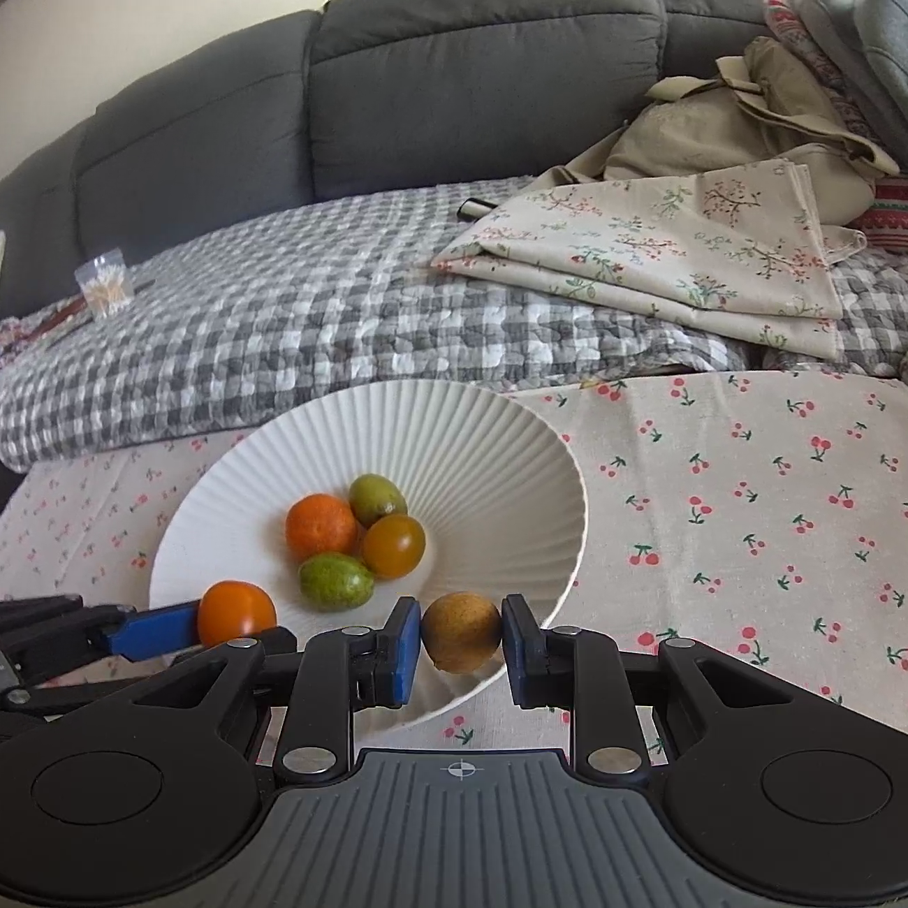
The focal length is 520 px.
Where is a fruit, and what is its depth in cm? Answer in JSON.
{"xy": [460, 628], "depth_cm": 12.6}
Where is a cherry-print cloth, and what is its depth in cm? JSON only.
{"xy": [805, 524], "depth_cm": 22.0}
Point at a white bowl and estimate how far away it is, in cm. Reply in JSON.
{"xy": [491, 483], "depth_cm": 25.8}
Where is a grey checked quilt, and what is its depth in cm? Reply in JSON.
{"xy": [270, 313], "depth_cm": 38.9}
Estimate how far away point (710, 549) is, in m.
0.229
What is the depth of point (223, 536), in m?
0.260
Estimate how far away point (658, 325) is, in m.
0.317
